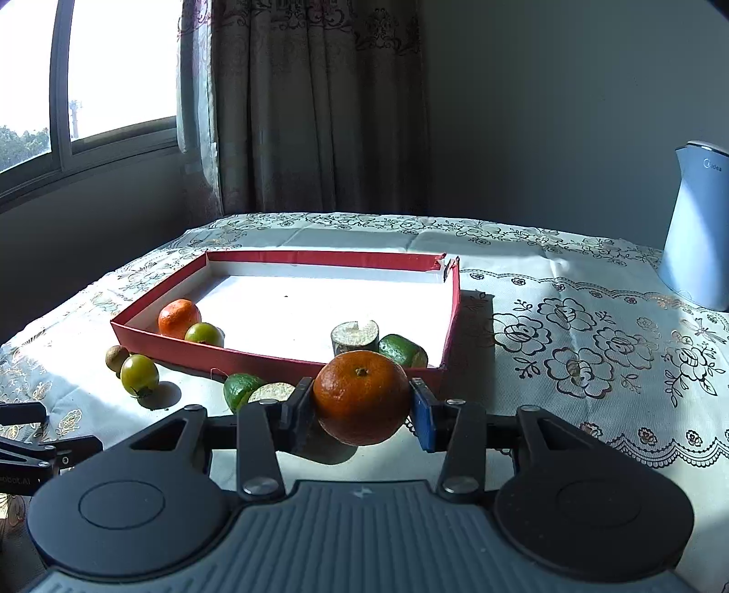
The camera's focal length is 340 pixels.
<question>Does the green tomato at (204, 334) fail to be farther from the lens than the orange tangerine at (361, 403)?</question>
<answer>no</answer>
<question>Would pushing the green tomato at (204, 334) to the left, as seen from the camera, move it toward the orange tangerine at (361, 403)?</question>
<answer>no</answer>
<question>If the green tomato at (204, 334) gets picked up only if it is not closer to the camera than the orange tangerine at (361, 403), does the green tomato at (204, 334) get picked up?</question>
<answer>yes</answer>
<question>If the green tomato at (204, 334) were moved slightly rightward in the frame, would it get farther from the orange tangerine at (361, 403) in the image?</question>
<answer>no</answer>
